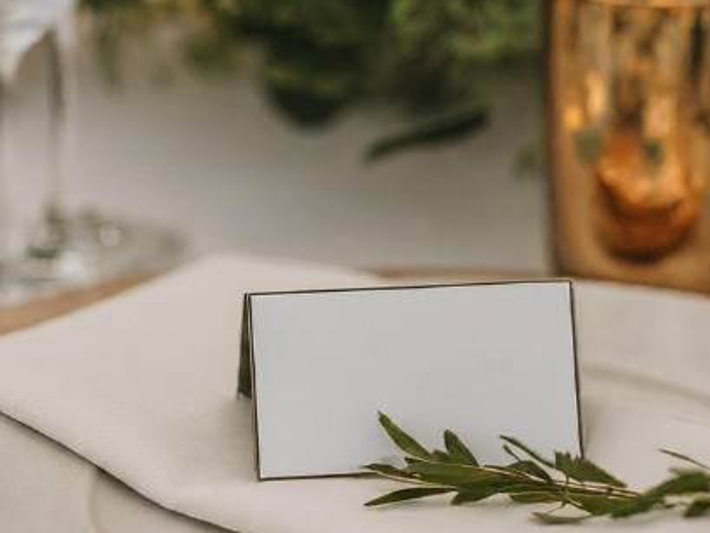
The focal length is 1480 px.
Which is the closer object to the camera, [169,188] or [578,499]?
[578,499]

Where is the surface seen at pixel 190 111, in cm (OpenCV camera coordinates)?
(-10, -9, 90)

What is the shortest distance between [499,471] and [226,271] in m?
0.17

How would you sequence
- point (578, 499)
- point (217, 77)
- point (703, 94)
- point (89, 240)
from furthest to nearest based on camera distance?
point (217, 77) → point (89, 240) → point (703, 94) → point (578, 499)

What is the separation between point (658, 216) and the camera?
584 mm

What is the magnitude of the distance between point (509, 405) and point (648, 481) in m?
0.04

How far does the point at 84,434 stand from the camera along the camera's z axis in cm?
38

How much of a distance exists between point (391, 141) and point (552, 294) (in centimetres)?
34

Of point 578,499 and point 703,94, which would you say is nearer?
point 578,499

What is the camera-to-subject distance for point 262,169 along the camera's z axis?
2.72 ft

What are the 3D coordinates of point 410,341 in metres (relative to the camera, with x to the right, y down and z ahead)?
(0.01, 0.02, 0.40)

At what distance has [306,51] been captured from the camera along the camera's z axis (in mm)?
770

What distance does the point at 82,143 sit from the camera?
88cm

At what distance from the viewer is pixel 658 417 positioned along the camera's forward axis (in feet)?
1.35

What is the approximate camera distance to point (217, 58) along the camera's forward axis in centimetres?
88

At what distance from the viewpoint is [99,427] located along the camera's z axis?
1.27 feet

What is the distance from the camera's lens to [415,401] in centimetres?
39

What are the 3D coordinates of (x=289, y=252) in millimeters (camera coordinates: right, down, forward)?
(-33, -7, 734)

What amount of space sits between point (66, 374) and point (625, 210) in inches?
10.2

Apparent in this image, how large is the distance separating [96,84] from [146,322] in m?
0.51

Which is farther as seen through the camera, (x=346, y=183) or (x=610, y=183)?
(x=346, y=183)

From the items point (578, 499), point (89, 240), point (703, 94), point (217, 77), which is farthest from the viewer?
point (217, 77)

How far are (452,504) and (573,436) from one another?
2.2 inches
